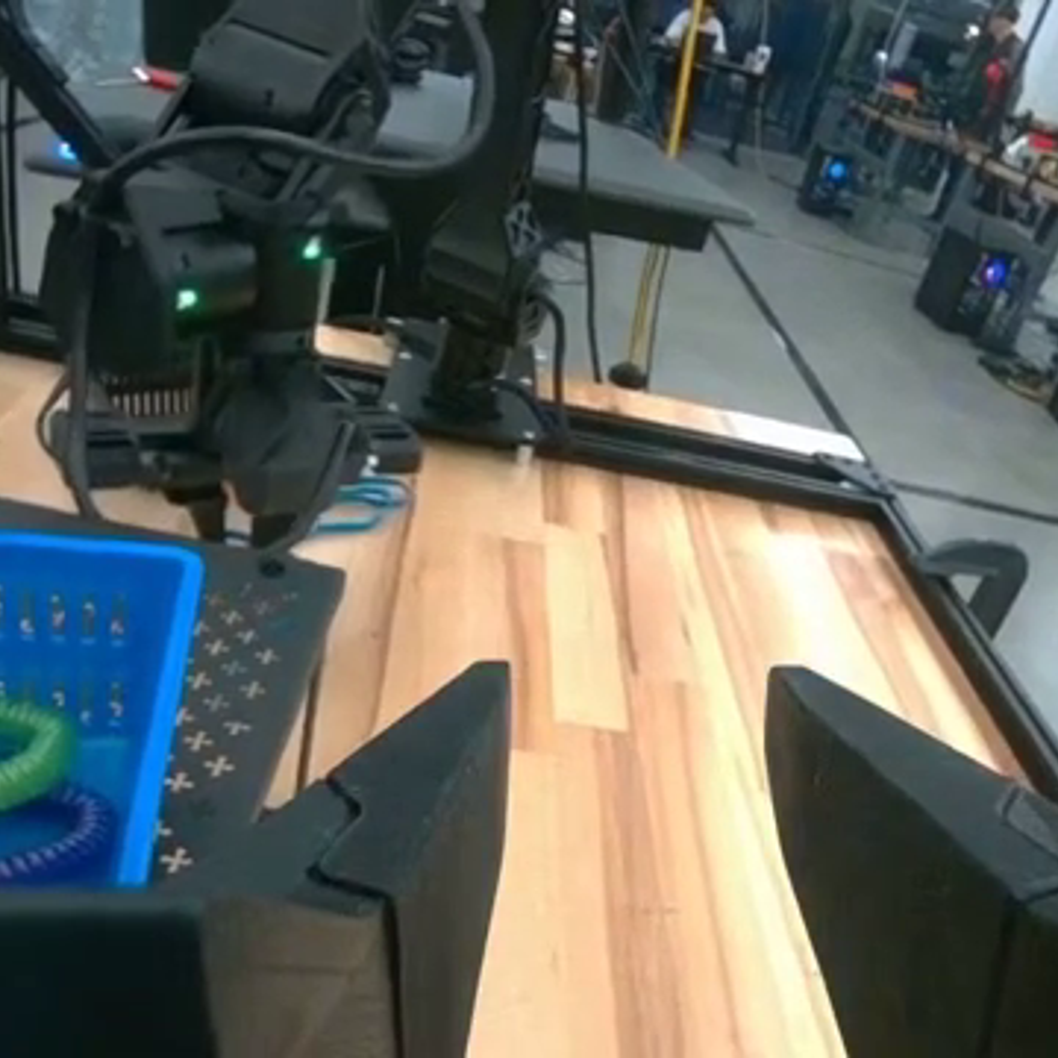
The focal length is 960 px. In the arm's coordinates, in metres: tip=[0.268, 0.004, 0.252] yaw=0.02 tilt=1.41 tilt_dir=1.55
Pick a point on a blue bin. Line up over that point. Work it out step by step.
Blue bin: at (36, 618)
Spot straight below the gripper: below the image
Offset right in the image ≈ -0.125 m
Offset up in the image ≈ 0.113 m
Image right, in the arm's axes = (cos(yaw), sin(yaw)) = (cos(0.02), sin(0.02)) = (1.000, 0.020)
Image up, in the arm's axes = (-sin(yaw), cos(yaw)) = (-0.020, 1.000)
Move = offset right × image right + offset up × image up = -0.125 × (1.000, 0.020) + 0.113 × (-0.020, 1.000) = (-0.127, 0.111) m
Target = tip + move = (0.268, 0.004) + (-0.127, 0.111) = (0.141, 0.115) m
Distance to move = √((-0.127)² + 0.111²) = 0.169 m
Lined up before the move (within 0.02 m)? 0.169 ≥ 0.02, so no
